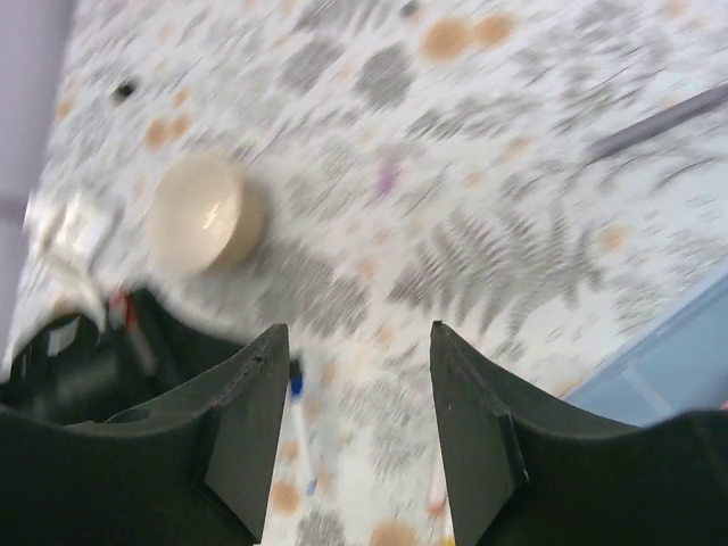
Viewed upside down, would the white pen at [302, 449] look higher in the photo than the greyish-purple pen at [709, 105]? yes
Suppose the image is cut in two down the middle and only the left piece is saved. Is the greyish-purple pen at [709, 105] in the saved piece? no
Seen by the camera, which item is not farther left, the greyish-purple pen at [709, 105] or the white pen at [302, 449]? the greyish-purple pen
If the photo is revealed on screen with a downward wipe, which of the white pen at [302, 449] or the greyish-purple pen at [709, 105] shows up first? the greyish-purple pen
